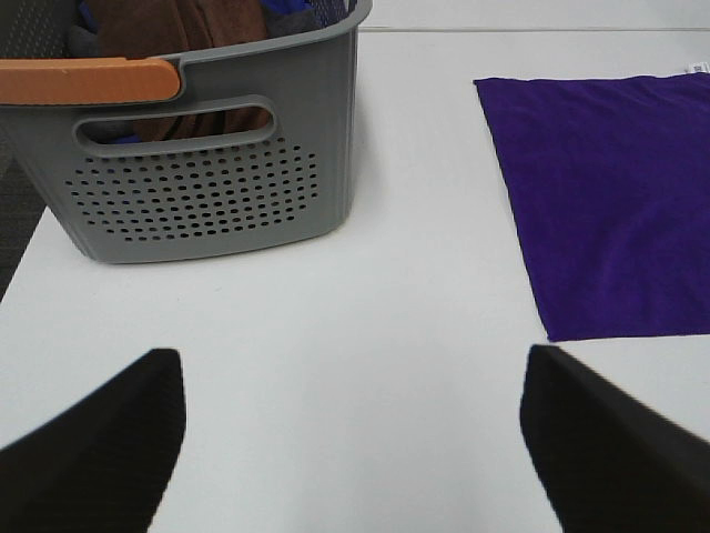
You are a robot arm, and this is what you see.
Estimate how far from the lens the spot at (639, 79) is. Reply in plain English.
The camera is separated from the spot at (639, 79) by 61.5 cm.
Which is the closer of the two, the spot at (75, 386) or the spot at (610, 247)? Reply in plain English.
In the comparison between the spot at (75, 386) and the spot at (610, 247), the closer to the camera is the spot at (75, 386).
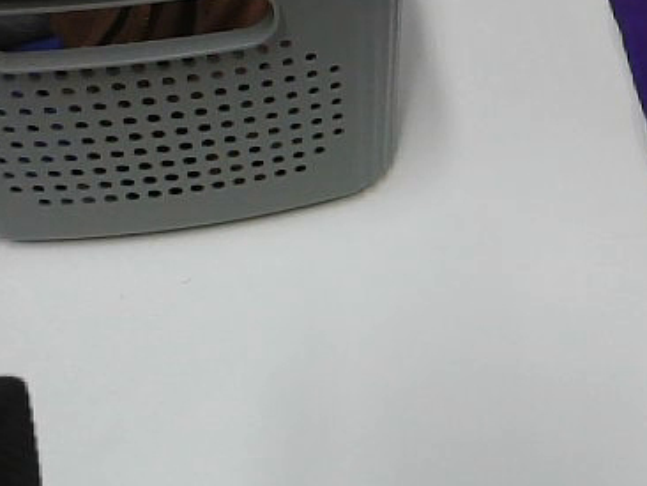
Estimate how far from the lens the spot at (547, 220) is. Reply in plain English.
The camera is separated from the spot at (547, 220) by 44.7 cm.
